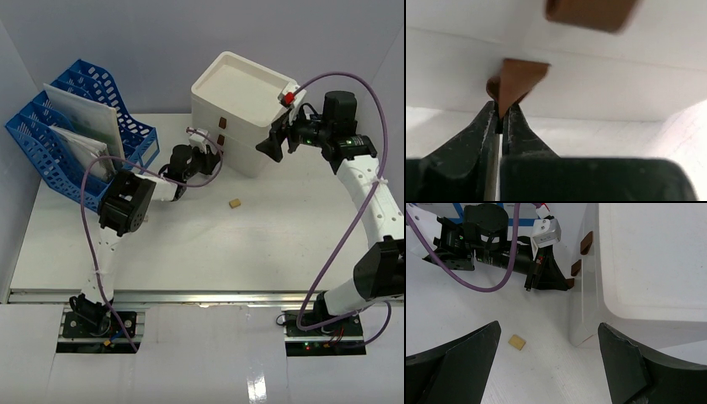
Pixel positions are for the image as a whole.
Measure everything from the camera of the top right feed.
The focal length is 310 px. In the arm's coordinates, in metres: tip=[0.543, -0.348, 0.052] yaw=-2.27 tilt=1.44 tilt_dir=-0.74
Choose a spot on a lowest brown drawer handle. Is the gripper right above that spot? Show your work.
Lowest brown drawer handle: pixel (518, 80)
Spot straight below the gripper: (503, 110)
Offset right in the image ≈ 0.000 m
Offset up in the image ≈ 0.001 m
Image right, in the arm's axes = (cos(yaw), sin(yaw)) = (cos(-2.27), sin(-2.27)) = (-0.644, -0.765)
Image up, in the arm's axes = (-sin(yaw), cos(yaw)) = (0.765, -0.644)
Move = offset right × image right + offset up × image up = 0.000 × (-0.644, -0.765) + 0.001 × (0.765, -0.644) = (0.001, -0.001) m
Goal = tip + move = (0.543, -0.348) + (0.001, -0.001) = (0.544, -0.349) m
Length of the move = √(0.001² + (-0.001)²) = 0.001 m
Lined up (within 0.02 m)? 0.001 < 0.02, so yes
